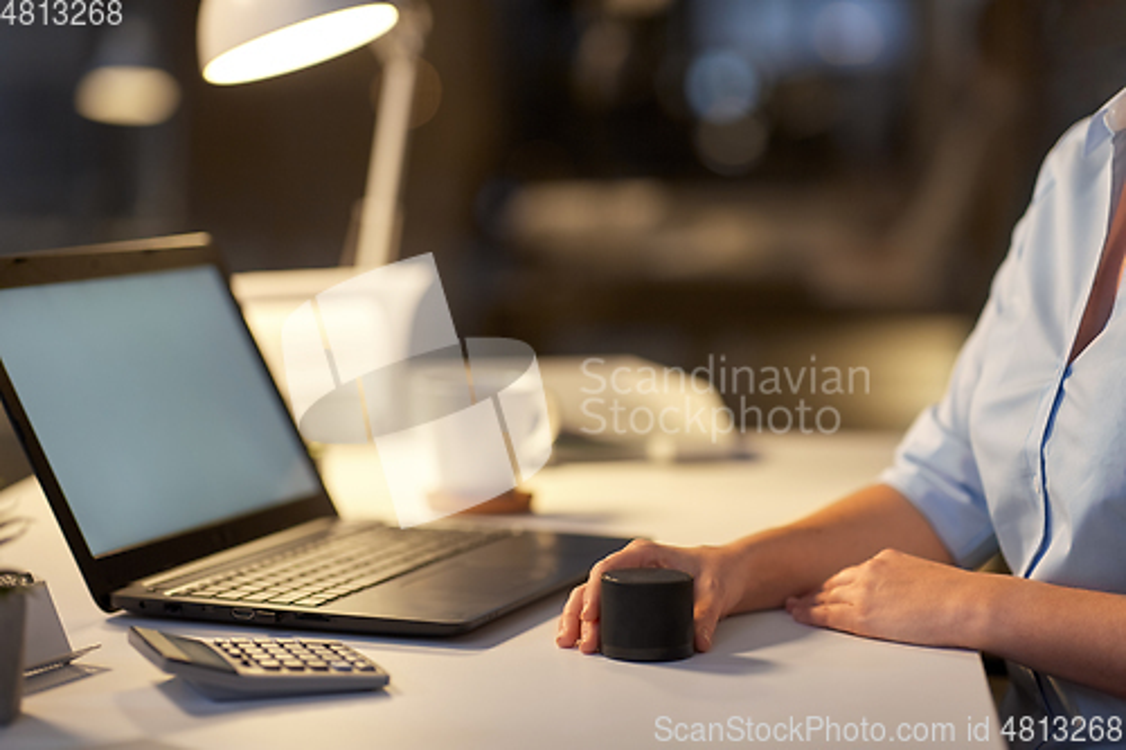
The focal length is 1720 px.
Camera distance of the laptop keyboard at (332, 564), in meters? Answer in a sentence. From where the picture was taken, the laptop keyboard at (332, 564) is about 1.29 m away.
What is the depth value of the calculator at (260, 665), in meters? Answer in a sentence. Seen from the camera, the calculator at (260, 665) lies at a depth of 1.05 m.
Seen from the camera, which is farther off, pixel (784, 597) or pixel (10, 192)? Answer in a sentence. Comparing how far pixel (784, 597) and pixel (10, 192) are from the camera, the farther is pixel (10, 192).
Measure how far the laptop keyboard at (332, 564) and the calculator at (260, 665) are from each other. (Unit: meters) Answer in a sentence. The direct distance between the laptop keyboard at (332, 564) and the calculator at (260, 665) works out to 0.24 m.
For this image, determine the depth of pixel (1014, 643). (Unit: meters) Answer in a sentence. The distance from the camera to pixel (1014, 643) is 1.14 m.
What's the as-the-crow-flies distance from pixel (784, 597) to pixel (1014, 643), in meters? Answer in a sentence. Measured in 3D, the distance from pixel (784, 597) to pixel (1014, 643) is 0.18 m.
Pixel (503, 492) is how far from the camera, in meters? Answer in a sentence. Pixel (503, 492) is at a depth of 1.56 m.
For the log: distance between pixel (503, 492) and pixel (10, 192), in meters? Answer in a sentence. Pixel (10, 192) lies at a distance from pixel (503, 492) of about 0.71 m.
